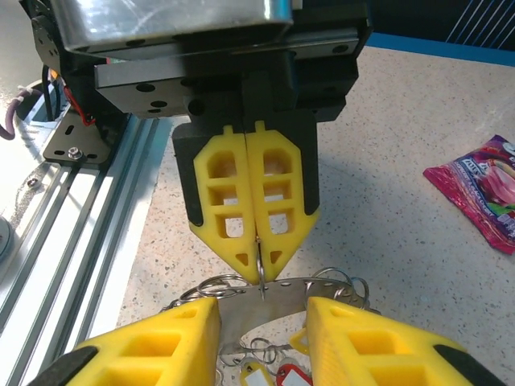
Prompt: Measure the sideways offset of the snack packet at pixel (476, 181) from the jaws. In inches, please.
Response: It comes to 10.0 inches right.

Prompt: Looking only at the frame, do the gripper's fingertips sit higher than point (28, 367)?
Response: Yes.

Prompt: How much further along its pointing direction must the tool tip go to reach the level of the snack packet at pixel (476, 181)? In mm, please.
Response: Something like 269 millimeters.

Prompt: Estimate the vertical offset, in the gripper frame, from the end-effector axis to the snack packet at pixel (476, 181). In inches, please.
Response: Go 2.9 inches down.

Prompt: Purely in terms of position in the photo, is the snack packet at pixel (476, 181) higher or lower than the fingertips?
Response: The snack packet at pixel (476, 181) is higher in the photo.

